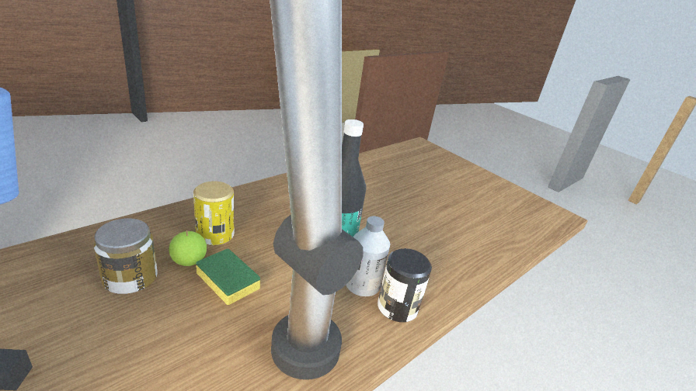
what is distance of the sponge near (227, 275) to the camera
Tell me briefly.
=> The sponge near (227, 275) sits about 73.3 centimetres away.
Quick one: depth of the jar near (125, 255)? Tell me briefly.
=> I'd estimate 66.2 centimetres.
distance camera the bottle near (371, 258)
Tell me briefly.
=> Depth: 72.7 centimetres.
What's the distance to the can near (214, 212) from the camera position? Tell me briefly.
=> Close to 79.3 centimetres.
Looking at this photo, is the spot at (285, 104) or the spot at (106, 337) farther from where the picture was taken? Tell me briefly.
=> The spot at (106, 337) lies farther out.
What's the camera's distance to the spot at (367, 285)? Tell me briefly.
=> Somewhere near 75.8 centimetres.
